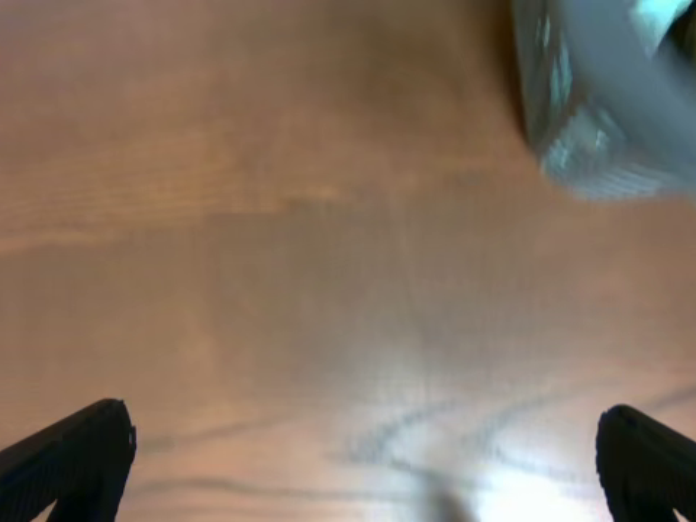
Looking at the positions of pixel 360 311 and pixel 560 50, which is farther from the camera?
pixel 360 311

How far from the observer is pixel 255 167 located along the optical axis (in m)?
0.421

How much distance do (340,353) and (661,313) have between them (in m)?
0.261

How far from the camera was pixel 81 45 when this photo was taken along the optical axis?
1.488 ft

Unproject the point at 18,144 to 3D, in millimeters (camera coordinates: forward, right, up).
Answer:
(466, -320, 113)

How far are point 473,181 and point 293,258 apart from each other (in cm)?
16.6

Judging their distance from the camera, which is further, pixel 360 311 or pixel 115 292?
pixel 115 292

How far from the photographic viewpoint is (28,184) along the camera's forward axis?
46.3 centimetres

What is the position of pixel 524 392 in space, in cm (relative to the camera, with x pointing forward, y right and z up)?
(37.7, 14.4, -10.7)

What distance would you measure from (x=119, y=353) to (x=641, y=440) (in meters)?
0.453

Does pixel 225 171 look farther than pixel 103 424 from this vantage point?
Yes

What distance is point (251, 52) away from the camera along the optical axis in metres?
0.422

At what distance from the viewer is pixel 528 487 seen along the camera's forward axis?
37.6cm

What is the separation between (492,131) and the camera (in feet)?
1.257

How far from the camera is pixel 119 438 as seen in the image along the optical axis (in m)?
0.093

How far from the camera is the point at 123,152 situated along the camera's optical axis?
44.4 centimetres

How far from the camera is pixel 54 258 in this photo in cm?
45.7

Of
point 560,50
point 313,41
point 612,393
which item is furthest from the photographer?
point 313,41

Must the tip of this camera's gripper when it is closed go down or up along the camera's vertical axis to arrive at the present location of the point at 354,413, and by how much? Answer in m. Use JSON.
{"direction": "down", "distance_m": 0.097}

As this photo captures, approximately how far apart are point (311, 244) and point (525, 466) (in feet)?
0.839

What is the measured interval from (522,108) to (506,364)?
0.210 metres

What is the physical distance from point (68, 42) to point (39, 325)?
272 millimetres

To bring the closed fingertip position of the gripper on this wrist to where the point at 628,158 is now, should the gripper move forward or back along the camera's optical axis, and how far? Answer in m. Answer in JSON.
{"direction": "forward", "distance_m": 0.088}

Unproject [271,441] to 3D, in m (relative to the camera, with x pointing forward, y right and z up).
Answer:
(0.416, -0.067, -0.159)

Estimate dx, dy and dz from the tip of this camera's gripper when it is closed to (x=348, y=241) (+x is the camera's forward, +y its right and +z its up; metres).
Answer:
(0.310, -0.002, 0.051)

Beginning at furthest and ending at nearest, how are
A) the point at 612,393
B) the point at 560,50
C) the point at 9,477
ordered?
the point at 612,393, the point at 560,50, the point at 9,477

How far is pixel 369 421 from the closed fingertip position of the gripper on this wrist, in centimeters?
32.2
